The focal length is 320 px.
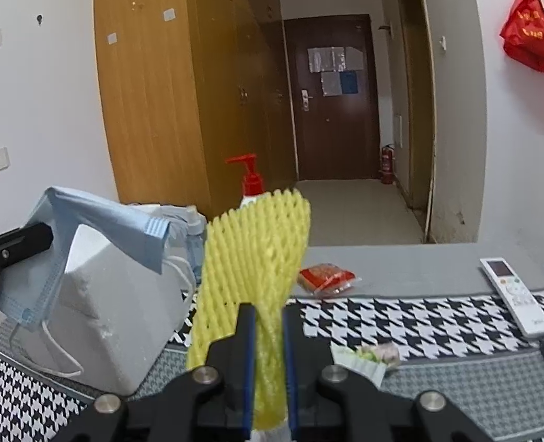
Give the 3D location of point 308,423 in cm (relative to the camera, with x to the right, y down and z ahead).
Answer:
(0.9, 4.7, 6.3)

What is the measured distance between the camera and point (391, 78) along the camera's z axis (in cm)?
326.3

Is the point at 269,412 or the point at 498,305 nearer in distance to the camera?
the point at 269,412

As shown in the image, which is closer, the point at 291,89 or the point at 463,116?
the point at 463,116

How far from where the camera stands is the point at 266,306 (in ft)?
0.412

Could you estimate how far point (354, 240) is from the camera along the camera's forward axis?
7.600ft

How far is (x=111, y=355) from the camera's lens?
26.2cm

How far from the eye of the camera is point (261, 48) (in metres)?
2.490

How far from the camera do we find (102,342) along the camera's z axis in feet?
0.835

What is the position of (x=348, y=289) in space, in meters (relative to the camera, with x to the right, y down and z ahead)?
(0.111, 0.099, 0.446)

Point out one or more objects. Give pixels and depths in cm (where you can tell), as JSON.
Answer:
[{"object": "small wrapper", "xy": [364, 355], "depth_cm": 27.4}, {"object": "mask", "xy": [94, 223], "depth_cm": 18.7}, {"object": "foam box", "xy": [116, 317], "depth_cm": 27.8}, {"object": "red packet", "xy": [325, 277], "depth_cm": 44.3}, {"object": "white remote", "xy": [516, 294], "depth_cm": 33.4}, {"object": "yellow foam net sleeve", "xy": [251, 260]}]

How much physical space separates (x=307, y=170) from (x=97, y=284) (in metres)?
3.827

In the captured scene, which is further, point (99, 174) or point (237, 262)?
point (99, 174)

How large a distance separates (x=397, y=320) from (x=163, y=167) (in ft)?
4.754

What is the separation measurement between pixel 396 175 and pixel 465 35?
2.433 m

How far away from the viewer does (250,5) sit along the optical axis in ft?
7.126

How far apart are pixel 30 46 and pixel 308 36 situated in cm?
317.2

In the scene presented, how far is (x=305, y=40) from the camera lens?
3388 millimetres
